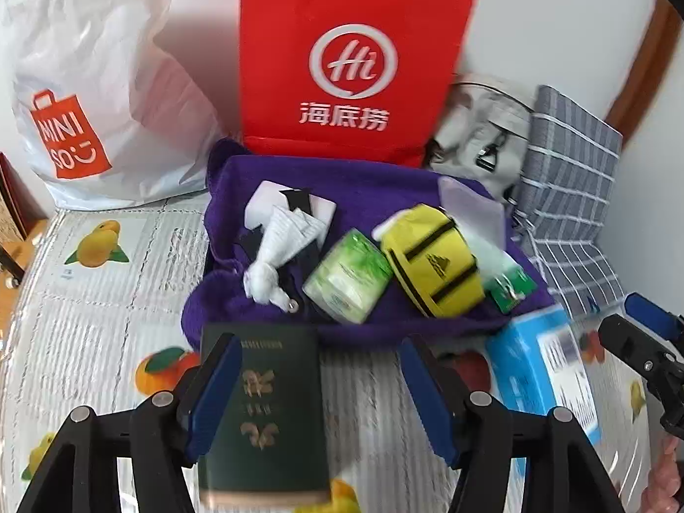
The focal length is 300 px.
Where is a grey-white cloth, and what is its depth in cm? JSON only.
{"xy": [571, 159], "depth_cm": 28.3}
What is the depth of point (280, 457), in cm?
14.6
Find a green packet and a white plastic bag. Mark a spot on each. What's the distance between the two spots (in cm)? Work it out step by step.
Green packet: at (346, 284), depth ≈ 25.3 cm
White plastic bag: at (117, 126), depth ≈ 19.4 cm
Gap in the image plane ≈ 23.4 cm
Depth gap = 25.3 - 19.4 = 5.9 cm
Distance = √(gap in the image plane² + depth gap²) = √(23.4² + 5.9²) = 24.1 cm
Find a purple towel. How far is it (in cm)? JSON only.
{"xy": [368, 190], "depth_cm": 35.8}
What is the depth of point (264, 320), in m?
0.247
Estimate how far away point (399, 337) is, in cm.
23.2
